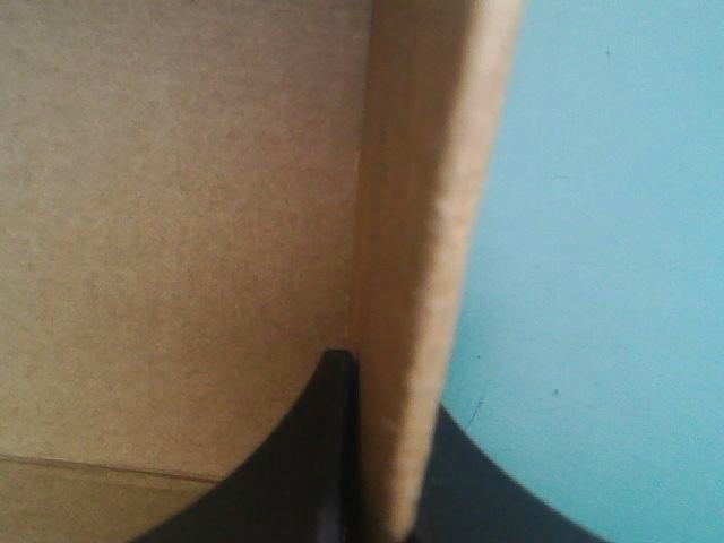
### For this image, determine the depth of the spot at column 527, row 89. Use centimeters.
28 centimeters

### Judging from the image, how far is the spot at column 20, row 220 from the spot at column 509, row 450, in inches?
9 inches

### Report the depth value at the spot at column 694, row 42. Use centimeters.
28 centimeters

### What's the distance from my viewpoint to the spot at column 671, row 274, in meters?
0.28 meters

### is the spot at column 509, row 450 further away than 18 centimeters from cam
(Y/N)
Y

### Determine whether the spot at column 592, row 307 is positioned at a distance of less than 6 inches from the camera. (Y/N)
N

